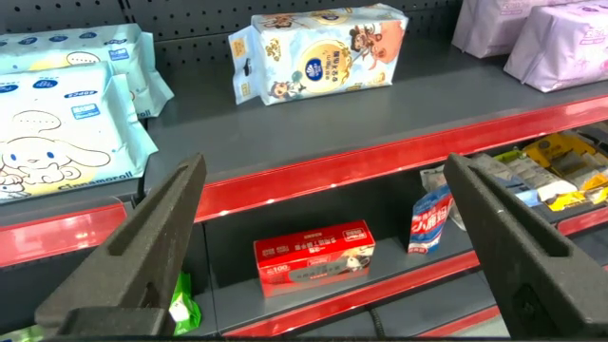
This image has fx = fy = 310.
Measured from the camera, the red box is 61.4 centimetres away.
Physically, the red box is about 23.4 centimetres in length.
